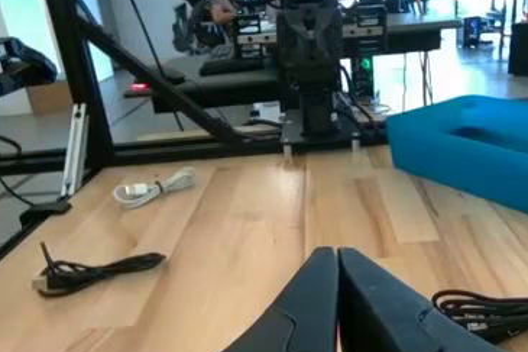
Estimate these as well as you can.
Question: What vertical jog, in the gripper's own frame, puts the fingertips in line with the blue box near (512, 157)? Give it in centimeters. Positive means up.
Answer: -8.6

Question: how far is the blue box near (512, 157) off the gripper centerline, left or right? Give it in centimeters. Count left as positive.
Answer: -20.8

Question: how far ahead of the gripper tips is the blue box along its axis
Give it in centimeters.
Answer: 35.8

